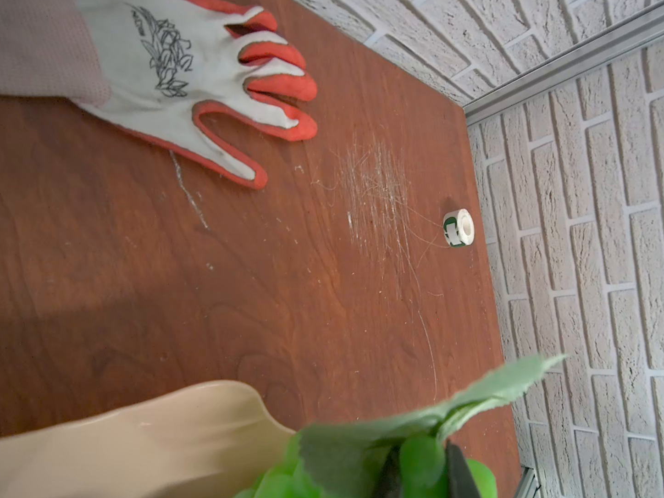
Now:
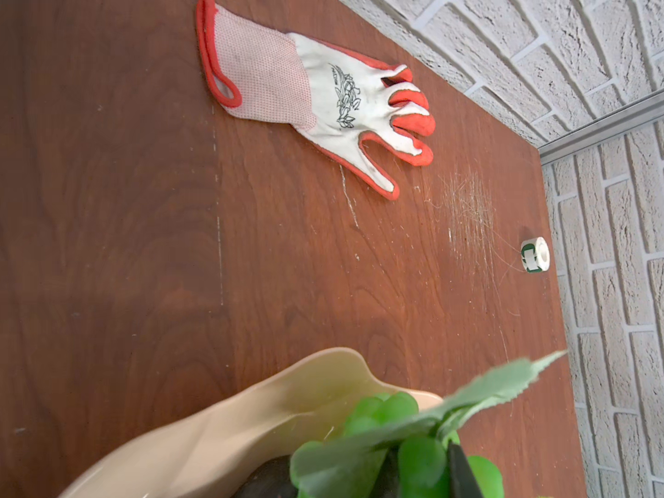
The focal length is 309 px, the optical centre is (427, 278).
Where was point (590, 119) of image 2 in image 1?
[514, 75]
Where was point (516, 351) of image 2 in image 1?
[439, 333]
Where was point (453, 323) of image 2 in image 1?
[358, 320]
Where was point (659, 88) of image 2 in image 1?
[580, 40]
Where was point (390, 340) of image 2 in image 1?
[269, 357]
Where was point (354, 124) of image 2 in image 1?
[187, 90]
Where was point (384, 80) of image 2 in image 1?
[231, 27]
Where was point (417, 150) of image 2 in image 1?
[292, 121]
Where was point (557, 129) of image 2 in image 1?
[481, 85]
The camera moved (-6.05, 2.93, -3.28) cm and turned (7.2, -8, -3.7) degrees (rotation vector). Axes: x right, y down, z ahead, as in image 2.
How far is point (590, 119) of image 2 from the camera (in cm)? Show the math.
Same point in image 1: (514, 75)
Lens distortion: small, but non-square pixels can throw off triangulation
Depth ≈ 59.5 cm
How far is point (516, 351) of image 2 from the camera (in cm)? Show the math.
Same point in image 1: (439, 333)
Lens distortion: small
With the camera's turn undone = (439, 333) rotated by (-7.2, 8, 3.7) degrees = (479, 378)
Parallax in x = 479 − 516 = -37 px
Pixels from centre = 479 − 427 = 52 px
Depth = (focal length × move right − pixels from centre × move ahead) / parallax = (309 × (-6.05) − 52 × (-3.28)) / (-37) = (-1869.45 − (-170.56)) / (-37) = -1698.89 / (-37) = 45.9 cm
